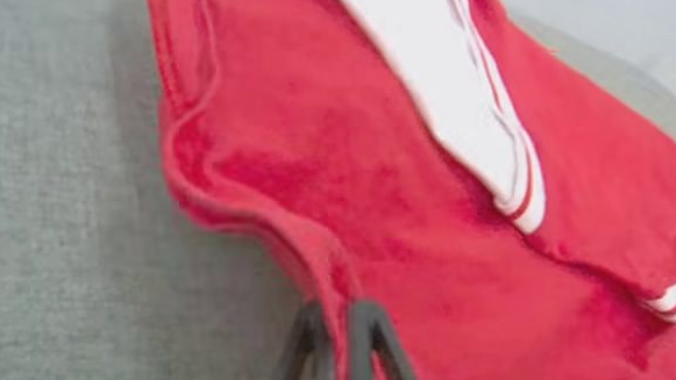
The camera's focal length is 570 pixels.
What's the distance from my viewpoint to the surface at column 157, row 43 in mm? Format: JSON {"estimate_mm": 148}
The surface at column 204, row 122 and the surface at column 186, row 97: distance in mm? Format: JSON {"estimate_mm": 8}
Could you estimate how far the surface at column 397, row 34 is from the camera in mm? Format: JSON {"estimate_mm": 197}
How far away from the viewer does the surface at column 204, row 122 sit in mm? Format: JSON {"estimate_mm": 145}
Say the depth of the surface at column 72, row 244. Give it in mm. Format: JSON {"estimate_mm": 127}
